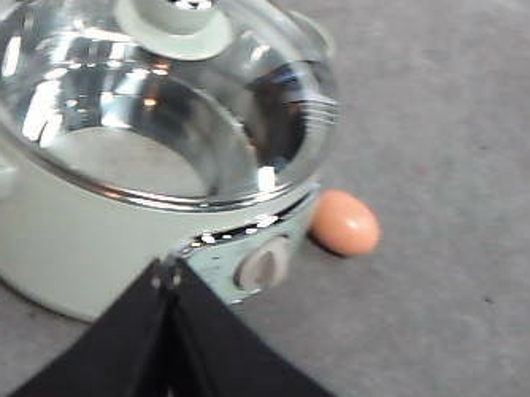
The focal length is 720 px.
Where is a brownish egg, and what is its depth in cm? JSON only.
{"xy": [343, 224], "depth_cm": 52.8}
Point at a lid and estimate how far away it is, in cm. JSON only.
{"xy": [135, 113], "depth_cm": 56.2}
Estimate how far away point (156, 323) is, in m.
0.108
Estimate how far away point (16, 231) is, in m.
0.405
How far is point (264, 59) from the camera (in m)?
0.510
